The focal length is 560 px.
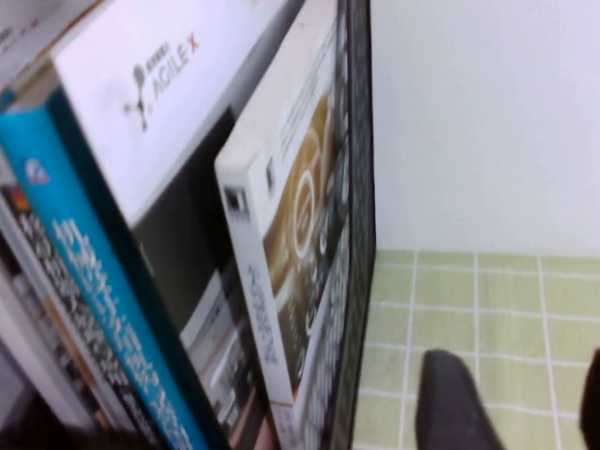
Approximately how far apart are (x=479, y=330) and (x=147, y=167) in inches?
12.49

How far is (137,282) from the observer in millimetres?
193

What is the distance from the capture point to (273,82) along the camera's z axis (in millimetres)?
223

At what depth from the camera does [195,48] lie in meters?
0.199

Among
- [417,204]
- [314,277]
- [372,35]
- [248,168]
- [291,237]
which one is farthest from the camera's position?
[417,204]

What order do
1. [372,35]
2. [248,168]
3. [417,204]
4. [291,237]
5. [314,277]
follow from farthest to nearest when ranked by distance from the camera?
[417,204], [372,35], [314,277], [291,237], [248,168]

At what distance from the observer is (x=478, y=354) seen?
404 millimetres

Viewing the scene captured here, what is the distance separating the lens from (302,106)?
235mm

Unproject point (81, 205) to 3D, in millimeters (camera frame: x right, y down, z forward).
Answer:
(-65, -8, 175)

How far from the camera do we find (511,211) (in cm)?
44.0

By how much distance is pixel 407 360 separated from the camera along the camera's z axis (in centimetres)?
40.9

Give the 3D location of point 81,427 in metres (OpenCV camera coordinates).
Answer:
(-0.118, 0.110, 0.320)

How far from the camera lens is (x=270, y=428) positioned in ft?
0.989

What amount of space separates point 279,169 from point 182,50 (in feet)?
0.182

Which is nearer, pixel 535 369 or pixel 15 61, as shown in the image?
pixel 15 61

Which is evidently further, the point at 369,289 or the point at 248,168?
the point at 369,289

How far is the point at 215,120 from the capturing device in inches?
8.50

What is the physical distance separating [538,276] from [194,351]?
1.068 feet

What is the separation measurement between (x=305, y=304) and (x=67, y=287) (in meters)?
0.111

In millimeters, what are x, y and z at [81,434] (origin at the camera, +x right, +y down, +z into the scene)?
(-120, 115, 324)

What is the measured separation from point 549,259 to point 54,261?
1.274 ft

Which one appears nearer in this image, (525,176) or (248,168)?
(248,168)
